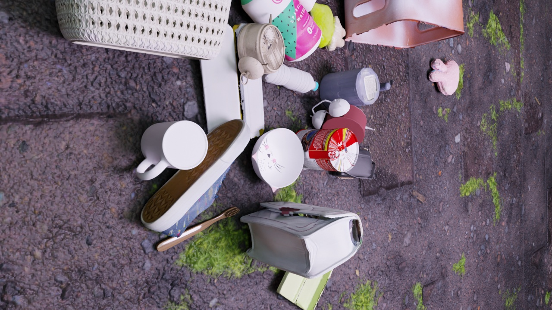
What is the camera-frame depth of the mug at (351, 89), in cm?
87.5
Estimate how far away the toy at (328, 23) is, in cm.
85.8
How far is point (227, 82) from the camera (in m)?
0.69
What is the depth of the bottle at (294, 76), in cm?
79.9
